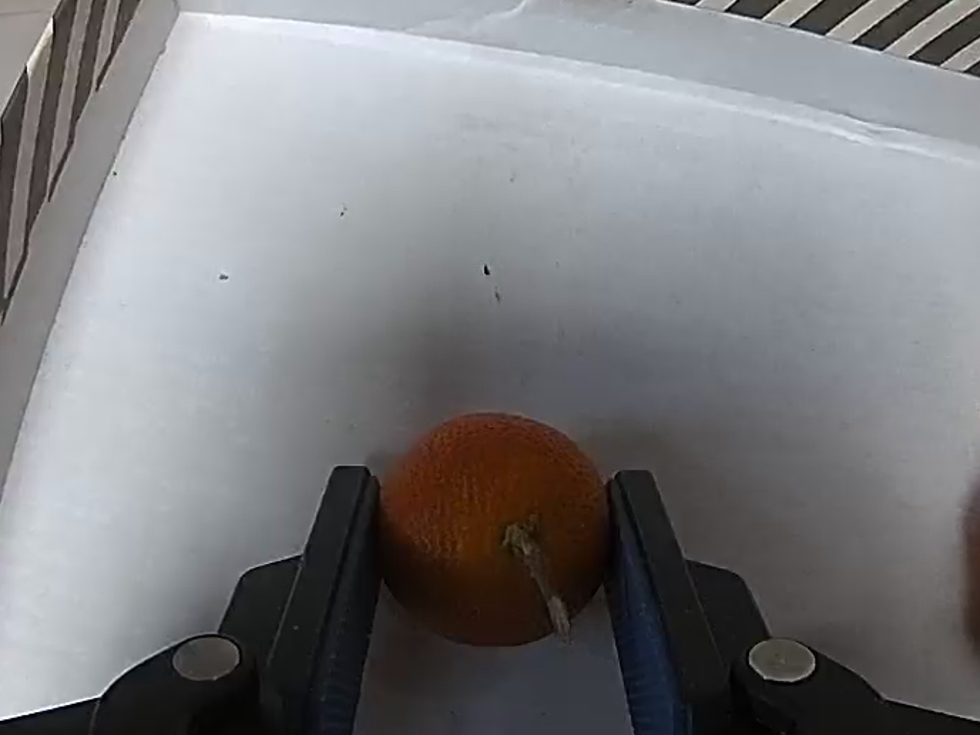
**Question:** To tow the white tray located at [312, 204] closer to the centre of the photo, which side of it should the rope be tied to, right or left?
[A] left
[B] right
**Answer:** B

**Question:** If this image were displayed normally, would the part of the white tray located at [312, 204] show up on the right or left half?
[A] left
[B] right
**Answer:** A

